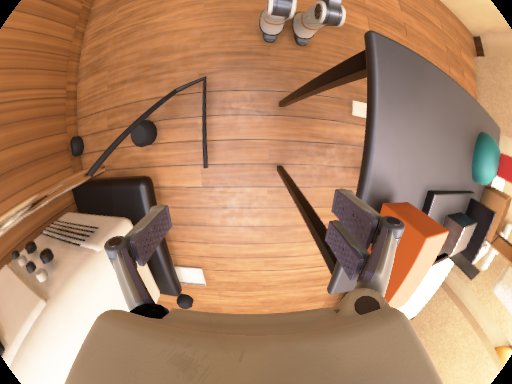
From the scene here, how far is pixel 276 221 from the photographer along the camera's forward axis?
1102mm

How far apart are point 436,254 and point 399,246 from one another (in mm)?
52

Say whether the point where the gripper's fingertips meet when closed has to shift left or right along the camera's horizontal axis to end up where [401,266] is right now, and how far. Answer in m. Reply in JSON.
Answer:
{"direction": "right", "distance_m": 0.154}

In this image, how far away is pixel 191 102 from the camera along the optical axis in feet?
2.72

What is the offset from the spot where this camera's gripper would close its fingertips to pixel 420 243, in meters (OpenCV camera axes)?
(0.155, 0.029, -0.015)

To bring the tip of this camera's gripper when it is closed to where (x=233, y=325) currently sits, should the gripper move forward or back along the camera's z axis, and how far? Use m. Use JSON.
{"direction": "back", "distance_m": 0.095}

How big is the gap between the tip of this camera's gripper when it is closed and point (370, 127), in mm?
166

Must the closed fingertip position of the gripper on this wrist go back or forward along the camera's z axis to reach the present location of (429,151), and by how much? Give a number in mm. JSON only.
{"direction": "forward", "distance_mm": 45}

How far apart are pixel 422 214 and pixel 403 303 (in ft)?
0.39

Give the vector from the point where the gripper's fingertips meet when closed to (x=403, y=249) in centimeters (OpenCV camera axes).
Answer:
(15.4, 4.0, 0.8)

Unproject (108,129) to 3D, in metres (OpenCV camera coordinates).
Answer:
(-0.923, -0.391, 0.835)

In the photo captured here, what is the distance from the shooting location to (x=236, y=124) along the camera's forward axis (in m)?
0.89

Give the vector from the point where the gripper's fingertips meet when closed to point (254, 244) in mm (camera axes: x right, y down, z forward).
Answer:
(-6, 325, 1032)

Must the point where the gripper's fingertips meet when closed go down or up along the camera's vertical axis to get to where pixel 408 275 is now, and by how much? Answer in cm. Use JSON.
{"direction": "down", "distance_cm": 6.5}

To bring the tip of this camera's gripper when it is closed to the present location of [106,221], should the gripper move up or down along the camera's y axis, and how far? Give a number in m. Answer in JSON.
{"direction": "down", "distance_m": 0.131}

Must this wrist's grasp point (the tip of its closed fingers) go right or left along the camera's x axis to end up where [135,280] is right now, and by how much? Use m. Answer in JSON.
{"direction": "left", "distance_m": 0.044}

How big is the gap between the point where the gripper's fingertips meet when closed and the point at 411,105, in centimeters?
23.7

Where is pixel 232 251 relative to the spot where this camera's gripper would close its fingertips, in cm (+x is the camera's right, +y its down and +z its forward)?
(-15.4, 38.1, 104.8)

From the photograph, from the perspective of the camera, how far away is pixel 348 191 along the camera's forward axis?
0.375ft

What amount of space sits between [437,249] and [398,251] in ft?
0.16
